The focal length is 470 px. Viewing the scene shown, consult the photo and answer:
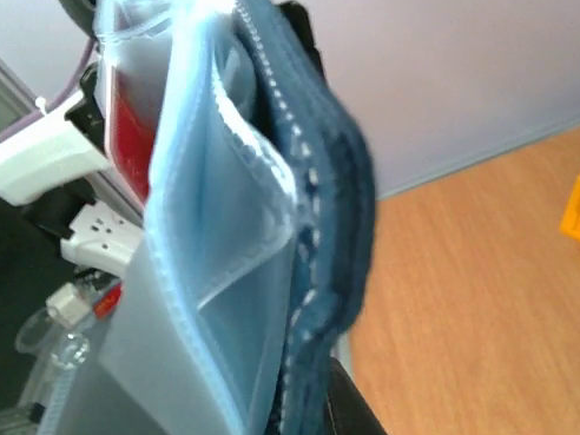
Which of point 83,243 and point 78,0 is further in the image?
point 83,243

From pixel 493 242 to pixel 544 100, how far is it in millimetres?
268

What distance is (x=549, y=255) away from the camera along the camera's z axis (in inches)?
21.71

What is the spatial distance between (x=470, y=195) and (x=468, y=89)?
6.37 inches

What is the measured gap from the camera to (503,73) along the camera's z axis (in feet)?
2.23

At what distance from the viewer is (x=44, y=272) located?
2.93m

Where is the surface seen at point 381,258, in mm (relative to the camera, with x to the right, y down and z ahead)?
(130, 59, 668)

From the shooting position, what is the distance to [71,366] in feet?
2.67

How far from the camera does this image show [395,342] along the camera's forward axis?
1.860 ft

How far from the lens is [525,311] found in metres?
0.52

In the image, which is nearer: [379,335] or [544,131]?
[379,335]

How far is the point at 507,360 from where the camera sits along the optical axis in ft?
1.61

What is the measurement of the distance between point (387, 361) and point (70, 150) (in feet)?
1.36

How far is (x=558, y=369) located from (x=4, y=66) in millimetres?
803

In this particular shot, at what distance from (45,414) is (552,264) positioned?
31.48 inches

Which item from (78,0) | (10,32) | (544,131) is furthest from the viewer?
(544,131)

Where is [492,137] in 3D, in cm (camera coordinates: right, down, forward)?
(32.5, -12.9, 75.1)

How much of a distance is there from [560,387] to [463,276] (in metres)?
0.17

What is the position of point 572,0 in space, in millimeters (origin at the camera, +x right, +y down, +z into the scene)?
(372, -286, 615)

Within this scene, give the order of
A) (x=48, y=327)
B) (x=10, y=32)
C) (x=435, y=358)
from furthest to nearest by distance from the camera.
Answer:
(x=48, y=327)
(x=10, y=32)
(x=435, y=358)

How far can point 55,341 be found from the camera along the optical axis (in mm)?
823

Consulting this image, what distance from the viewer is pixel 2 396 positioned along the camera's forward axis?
7.328ft

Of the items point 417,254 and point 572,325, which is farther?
point 417,254
